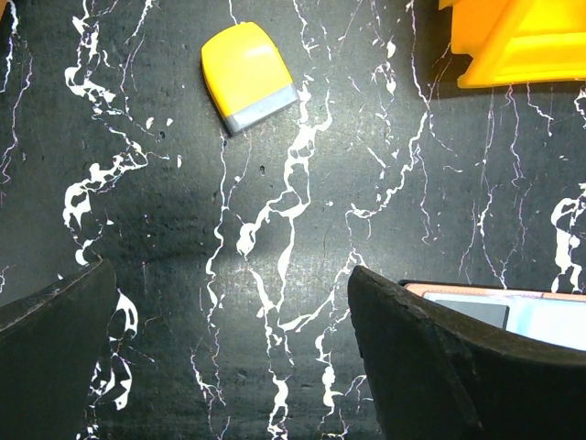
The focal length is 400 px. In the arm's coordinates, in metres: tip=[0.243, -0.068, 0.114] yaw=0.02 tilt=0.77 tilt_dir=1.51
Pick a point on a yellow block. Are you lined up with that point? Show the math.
Yellow block: pixel (249, 76)
Spot straight below the gripper: (216, 234)
Offset right in the picture ≈ 0.017 m
Offset up in the picture ≈ 0.091 m
Picture right, in the arm's axes = (cos(yaw), sin(yaw)) = (cos(0.02), sin(0.02)) = (1.000, 0.020)
Picture up, in the arm's axes = (-sin(yaw), cos(yaw)) = (-0.020, 1.000)
Move = offset right · picture right + offset up · picture up = 0.017 · (1.000, 0.020) + 0.091 · (-0.020, 1.000) = (0.015, 0.091) m
Target = tip + move = (0.243, -0.068) + (0.015, 0.091) = (0.258, 0.023) m
Distance to move = √(0.015² + 0.091²) = 0.092 m
Lined up (within 0.02 m)? 0.092 ≥ 0.02, so no
